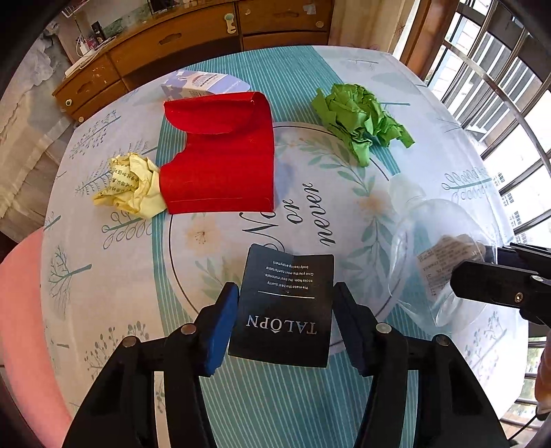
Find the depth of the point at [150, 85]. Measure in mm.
Maybe 198 millimeters.
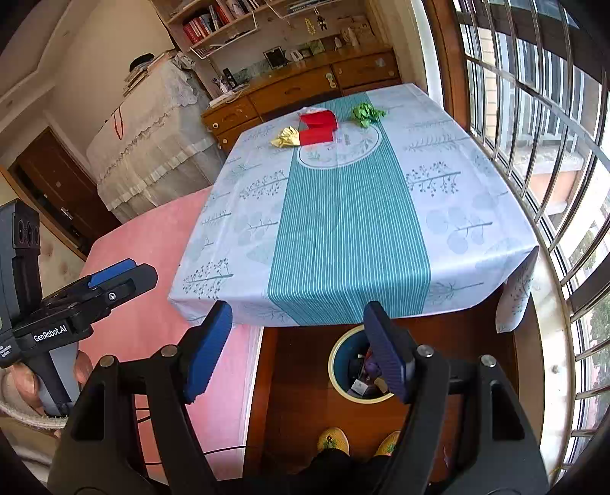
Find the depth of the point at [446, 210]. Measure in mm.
Maybe 299 millimeters.
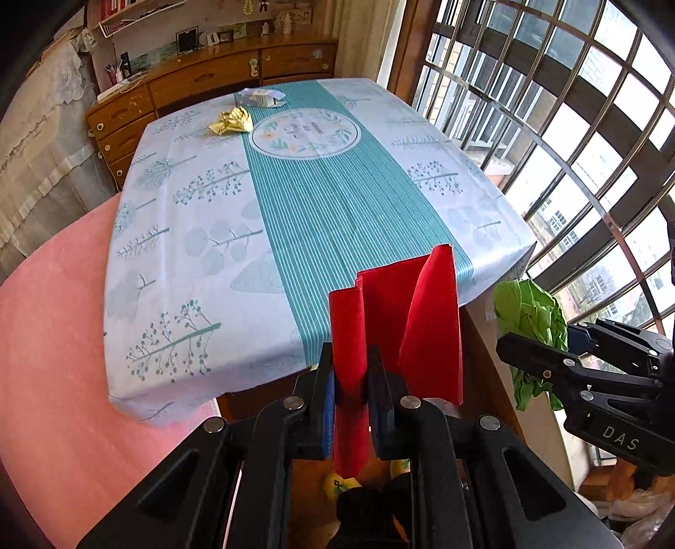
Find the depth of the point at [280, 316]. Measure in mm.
Maybe 285 millimeters.
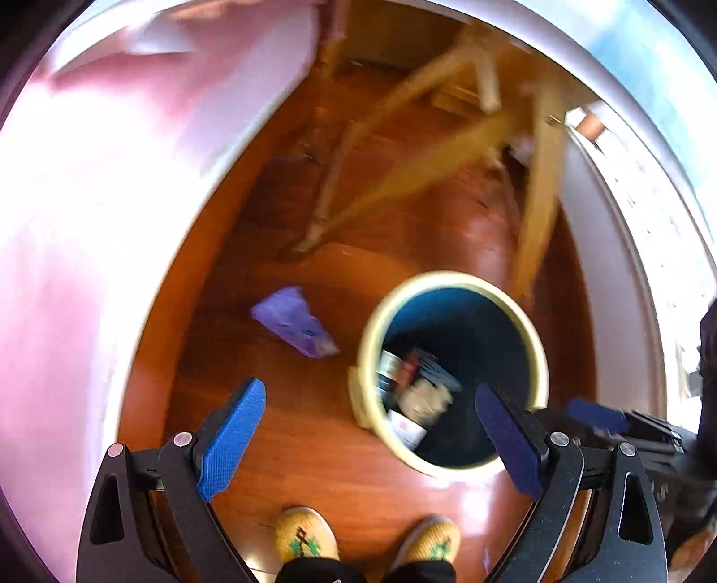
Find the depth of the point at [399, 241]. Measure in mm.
Maybe 634 millimeters.
